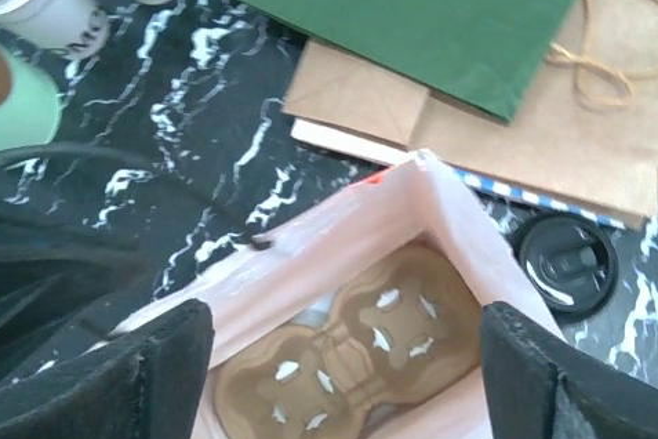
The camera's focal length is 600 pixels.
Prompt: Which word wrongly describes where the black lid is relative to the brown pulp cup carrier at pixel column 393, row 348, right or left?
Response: left

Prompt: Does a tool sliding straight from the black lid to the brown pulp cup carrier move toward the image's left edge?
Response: yes

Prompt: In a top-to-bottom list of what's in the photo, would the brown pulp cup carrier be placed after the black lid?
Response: yes

